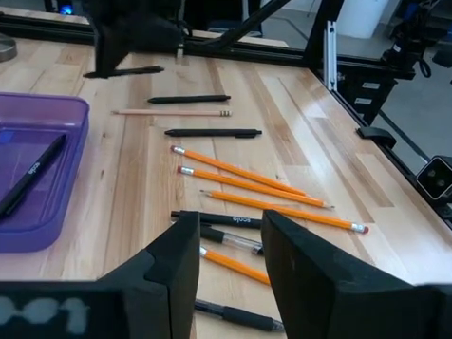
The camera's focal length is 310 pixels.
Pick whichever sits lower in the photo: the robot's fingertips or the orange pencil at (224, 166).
The robot's fingertips.
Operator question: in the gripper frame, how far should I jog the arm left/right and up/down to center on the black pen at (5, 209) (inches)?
Left by 7.6 in; down by 2.8 in.
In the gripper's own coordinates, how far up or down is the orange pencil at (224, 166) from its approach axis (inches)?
Down by 2.8 in.
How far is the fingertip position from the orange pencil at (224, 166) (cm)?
27.7 cm.
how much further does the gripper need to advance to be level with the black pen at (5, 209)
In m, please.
0.151 m.
